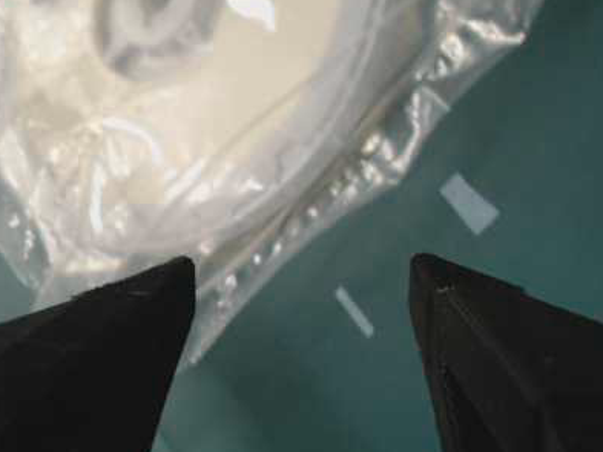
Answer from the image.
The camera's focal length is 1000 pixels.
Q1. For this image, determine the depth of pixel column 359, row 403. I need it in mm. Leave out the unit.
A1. 283

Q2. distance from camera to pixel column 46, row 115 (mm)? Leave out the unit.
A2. 357

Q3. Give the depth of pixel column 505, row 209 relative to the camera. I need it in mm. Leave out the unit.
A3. 269

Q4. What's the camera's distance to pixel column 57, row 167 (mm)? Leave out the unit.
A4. 352

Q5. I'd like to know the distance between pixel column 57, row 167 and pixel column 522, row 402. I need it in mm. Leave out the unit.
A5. 284

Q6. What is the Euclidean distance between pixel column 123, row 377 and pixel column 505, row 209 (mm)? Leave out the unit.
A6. 164

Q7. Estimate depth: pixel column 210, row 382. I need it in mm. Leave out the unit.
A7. 312

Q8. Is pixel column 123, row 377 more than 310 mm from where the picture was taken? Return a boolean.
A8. false

